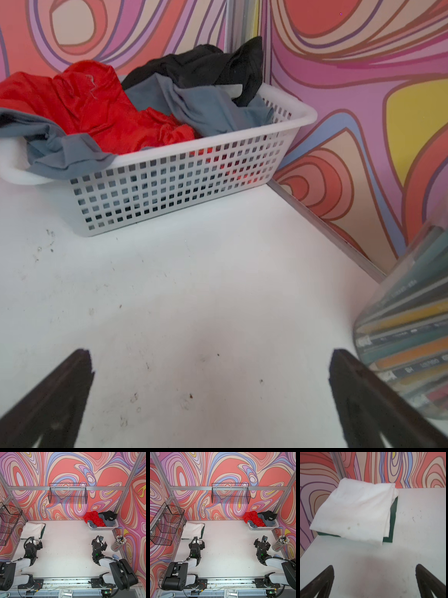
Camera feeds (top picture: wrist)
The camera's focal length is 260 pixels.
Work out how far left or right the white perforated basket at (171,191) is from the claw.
3.9 cm left

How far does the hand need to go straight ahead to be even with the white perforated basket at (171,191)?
22.0 cm

